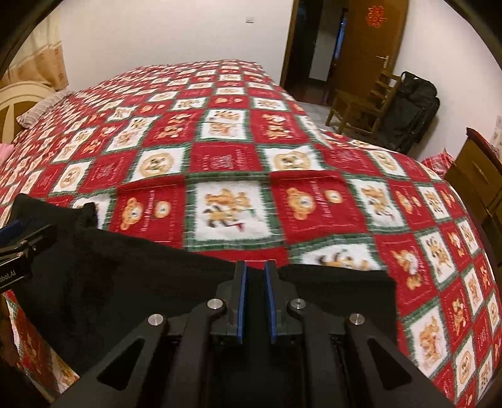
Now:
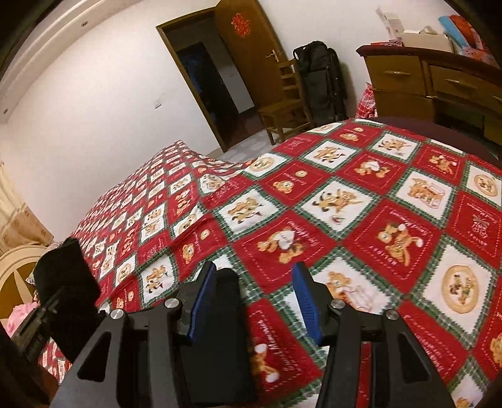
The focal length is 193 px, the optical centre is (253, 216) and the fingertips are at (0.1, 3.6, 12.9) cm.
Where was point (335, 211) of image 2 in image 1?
[438, 262]
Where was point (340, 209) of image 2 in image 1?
[441, 263]
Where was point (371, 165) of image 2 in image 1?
[456, 239]
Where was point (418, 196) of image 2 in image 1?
[471, 290]
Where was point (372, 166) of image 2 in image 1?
[457, 241]
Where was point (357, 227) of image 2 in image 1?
[447, 288]
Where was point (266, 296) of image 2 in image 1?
[401, 319]
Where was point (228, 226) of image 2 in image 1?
[365, 207]
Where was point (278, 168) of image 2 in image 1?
[400, 179]
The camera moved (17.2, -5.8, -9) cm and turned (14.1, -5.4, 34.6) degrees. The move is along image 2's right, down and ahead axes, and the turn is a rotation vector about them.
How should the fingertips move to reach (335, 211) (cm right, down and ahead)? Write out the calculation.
Same point in image 1: (438, 262)
Lens distortion: too large to triangulate
Depth: about 23.3 cm
Right of the camera: about 10.6 cm
Down from the camera: about -0.6 cm
From the fingertips = (right, down, depth) - fingertips = (10.6, -0.6, 23.3) - (0.1, 3.6, 12.9) = (10.5, -4.2, 10.4) cm
Between the fingers? no
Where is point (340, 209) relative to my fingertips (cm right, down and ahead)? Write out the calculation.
Same point in image 1: (441, 263)
Lens distortion: too large to triangulate
Depth: about 23.3 cm
Right of the camera: about 11.4 cm
Down from the camera: about -0.9 cm
From the fingertips = (right, down, depth) - fingertips = (11.4, -0.9, 23.3) - (0.1, 3.6, 12.9) = (11.3, -4.5, 10.4) cm
Between the fingers? no
